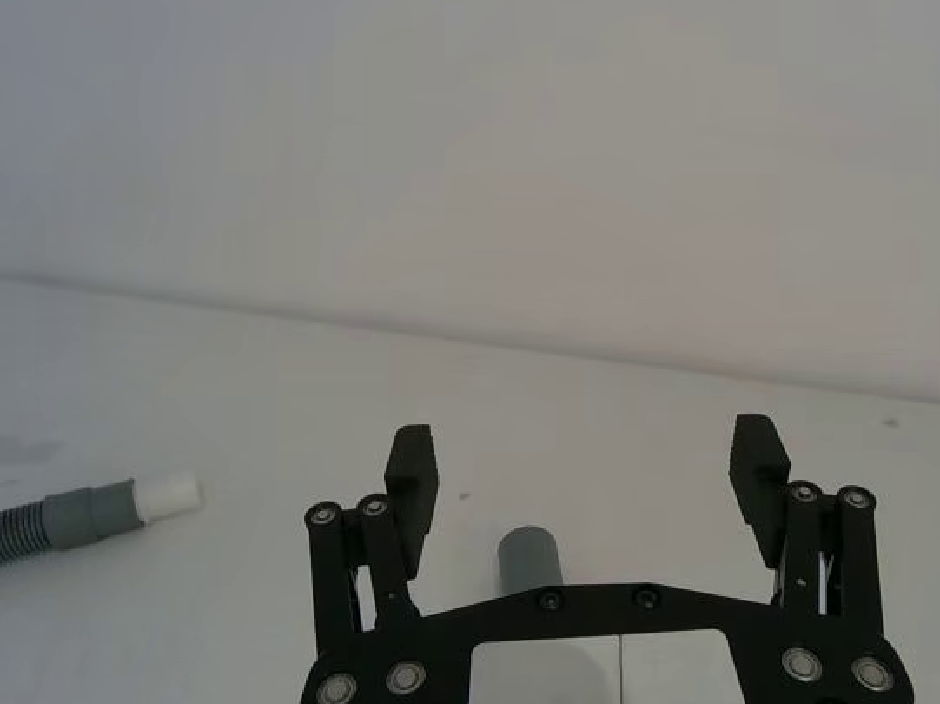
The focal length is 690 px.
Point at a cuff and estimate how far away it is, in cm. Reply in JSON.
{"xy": [525, 562], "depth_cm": 28.2}
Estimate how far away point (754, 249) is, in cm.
41.7
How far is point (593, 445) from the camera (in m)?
0.39
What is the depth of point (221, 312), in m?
0.50
